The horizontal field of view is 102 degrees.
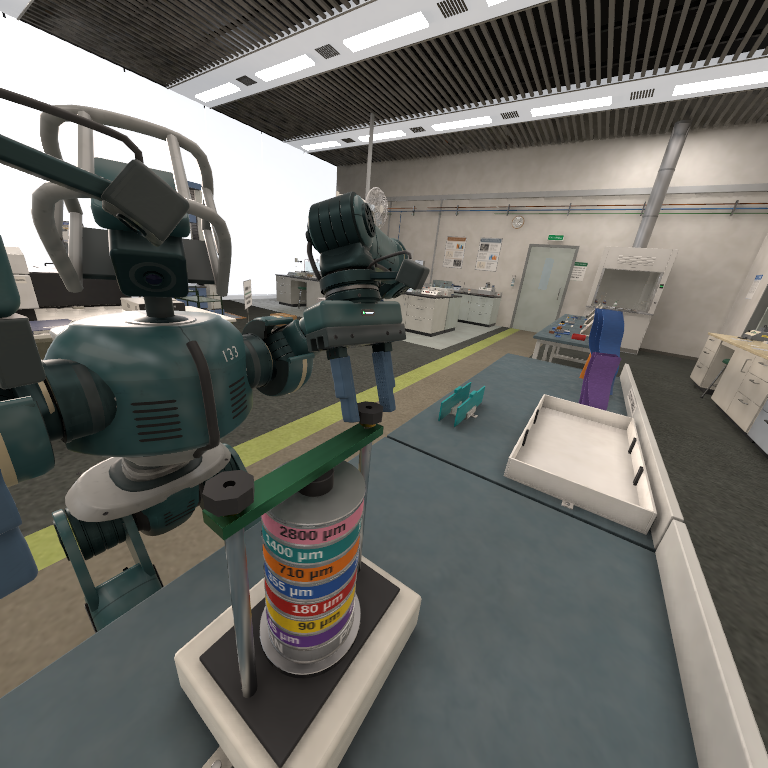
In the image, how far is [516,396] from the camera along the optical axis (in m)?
1.428

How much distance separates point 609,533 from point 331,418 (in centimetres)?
219.4

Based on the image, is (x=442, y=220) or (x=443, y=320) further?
(x=442, y=220)

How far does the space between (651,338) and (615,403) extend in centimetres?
758.1

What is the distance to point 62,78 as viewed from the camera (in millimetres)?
5266

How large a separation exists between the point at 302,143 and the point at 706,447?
10770 mm

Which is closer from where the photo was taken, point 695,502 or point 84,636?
point 84,636

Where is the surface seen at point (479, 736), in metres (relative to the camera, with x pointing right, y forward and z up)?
(0.111, 0.361, -0.411)

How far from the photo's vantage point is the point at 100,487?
62.8cm

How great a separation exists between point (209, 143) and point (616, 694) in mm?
10177

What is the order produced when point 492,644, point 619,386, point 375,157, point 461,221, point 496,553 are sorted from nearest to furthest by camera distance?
point 492,644 → point 496,553 → point 619,386 → point 461,221 → point 375,157

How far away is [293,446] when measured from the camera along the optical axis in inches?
87.25

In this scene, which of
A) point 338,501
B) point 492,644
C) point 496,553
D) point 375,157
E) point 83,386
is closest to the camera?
point 338,501

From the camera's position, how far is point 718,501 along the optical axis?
2.084 metres

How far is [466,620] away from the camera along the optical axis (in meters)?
0.480

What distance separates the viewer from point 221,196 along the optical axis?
7.801 meters

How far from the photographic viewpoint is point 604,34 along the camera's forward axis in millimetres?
4590

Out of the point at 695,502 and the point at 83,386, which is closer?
the point at 83,386

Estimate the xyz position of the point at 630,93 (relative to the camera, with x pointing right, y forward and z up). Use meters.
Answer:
(4.031, 5.057, 4.750)

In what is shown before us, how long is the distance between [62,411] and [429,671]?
1.915ft

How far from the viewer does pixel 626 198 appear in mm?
6717

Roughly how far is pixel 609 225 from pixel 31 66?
11.057 m

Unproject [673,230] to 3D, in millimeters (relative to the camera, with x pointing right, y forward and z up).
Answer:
(6026, 6438, 3195)
